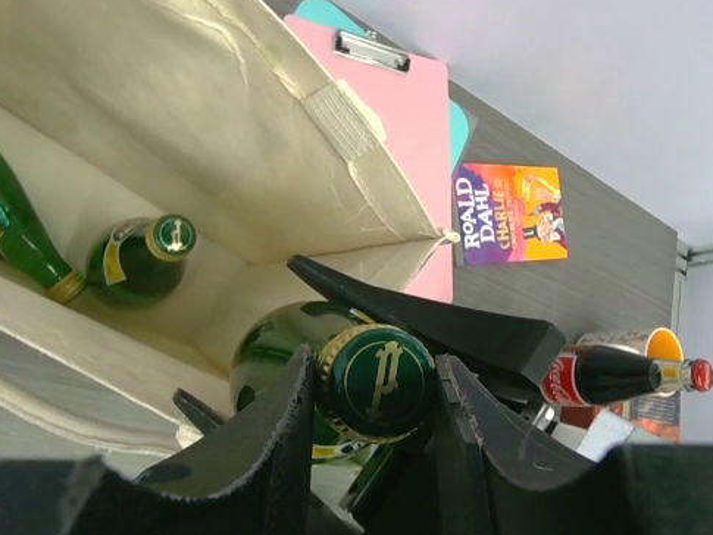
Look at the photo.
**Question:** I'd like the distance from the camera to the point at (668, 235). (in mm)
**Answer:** The depth is 961 mm.

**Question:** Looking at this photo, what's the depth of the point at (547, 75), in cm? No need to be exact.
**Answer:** It's about 69 cm away.

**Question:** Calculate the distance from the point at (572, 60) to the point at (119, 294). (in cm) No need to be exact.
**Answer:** I'd say 55 cm.

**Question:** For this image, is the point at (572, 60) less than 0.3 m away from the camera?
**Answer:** No.

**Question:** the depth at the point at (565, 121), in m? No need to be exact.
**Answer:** That's 0.77 m.

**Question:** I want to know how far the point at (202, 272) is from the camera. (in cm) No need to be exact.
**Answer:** I'd estimate 53 cm.

